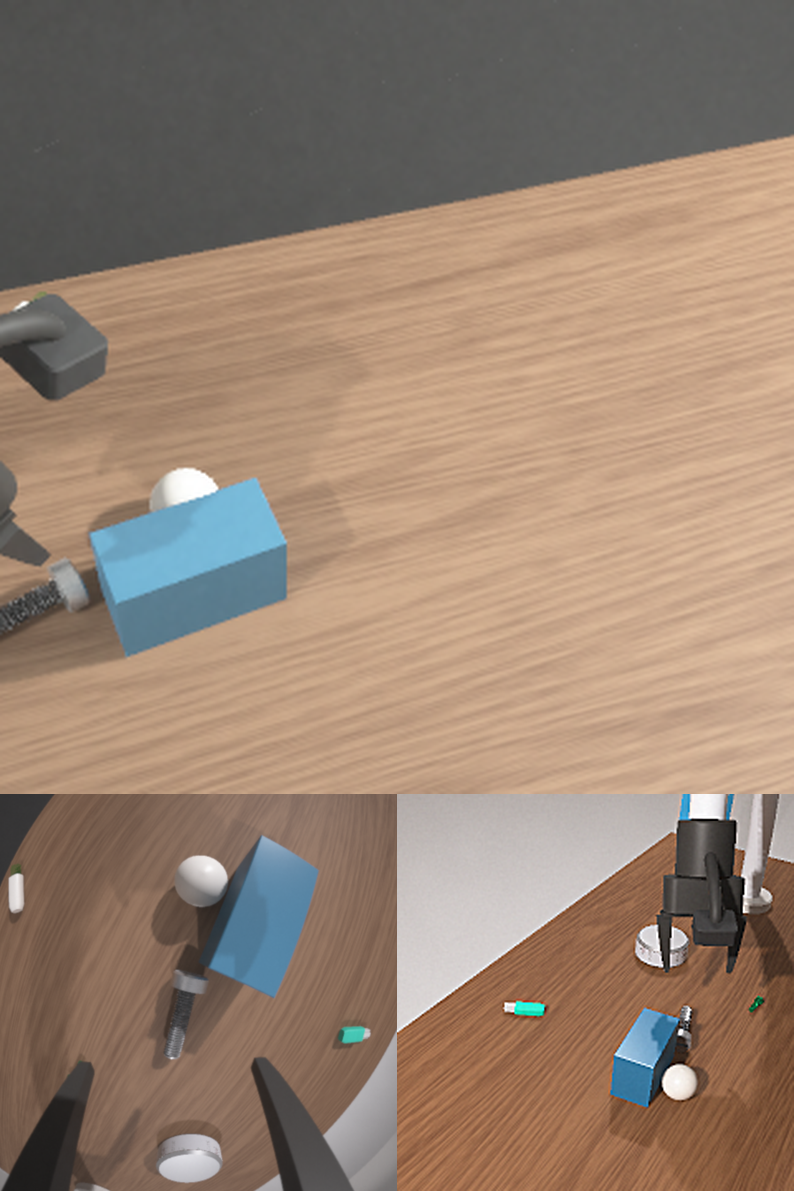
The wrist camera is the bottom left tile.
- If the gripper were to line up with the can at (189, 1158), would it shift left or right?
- right
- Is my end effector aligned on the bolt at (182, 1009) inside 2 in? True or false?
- true
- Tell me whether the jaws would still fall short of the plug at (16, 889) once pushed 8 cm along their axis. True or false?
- true
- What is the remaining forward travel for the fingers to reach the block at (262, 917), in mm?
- 62 mm
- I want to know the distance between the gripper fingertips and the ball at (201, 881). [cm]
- 12 cm
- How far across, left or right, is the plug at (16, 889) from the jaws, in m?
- left: 0.16 m
